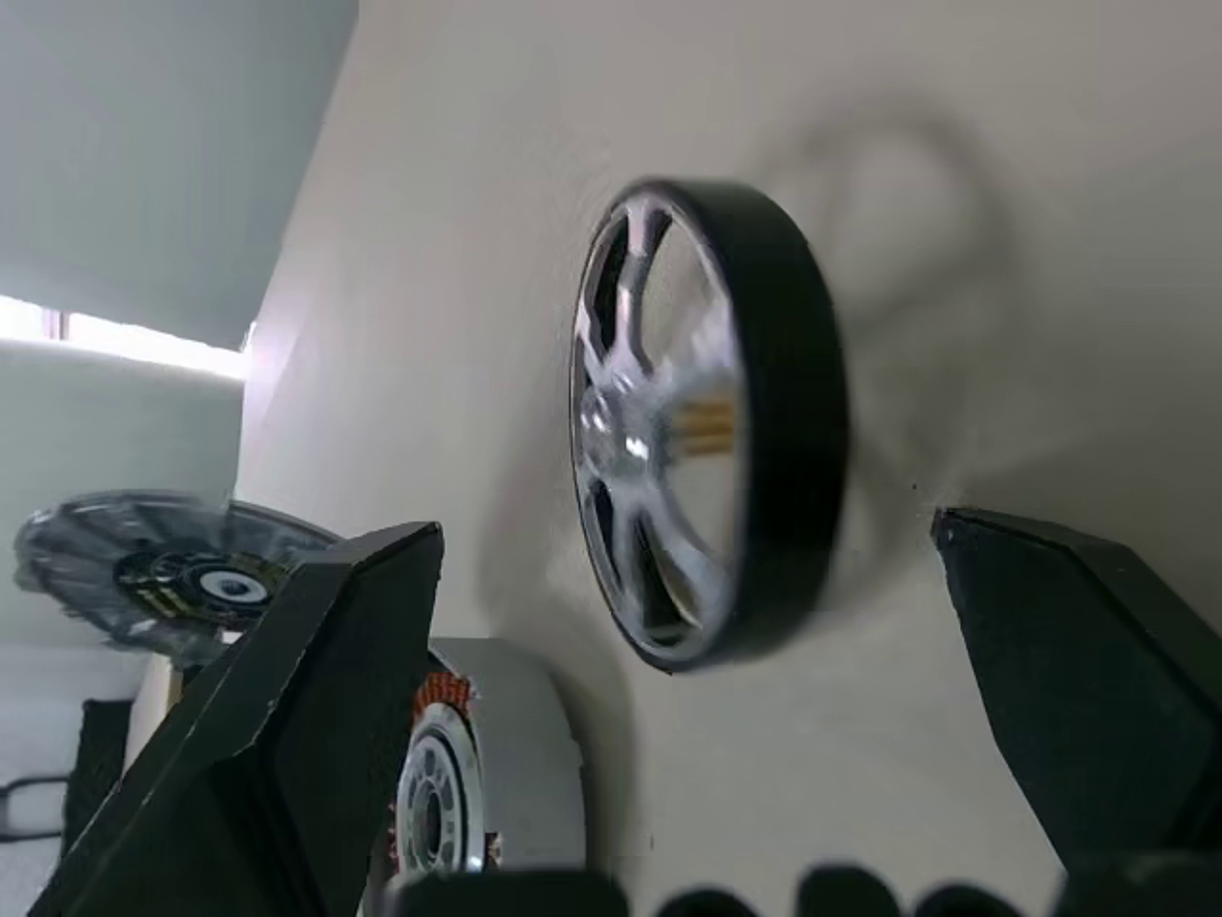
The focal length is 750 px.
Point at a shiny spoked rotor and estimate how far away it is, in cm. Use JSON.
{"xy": [745, 386], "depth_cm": 8.3}
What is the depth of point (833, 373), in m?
0.09
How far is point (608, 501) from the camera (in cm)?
13.5
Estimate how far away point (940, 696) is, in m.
0.10
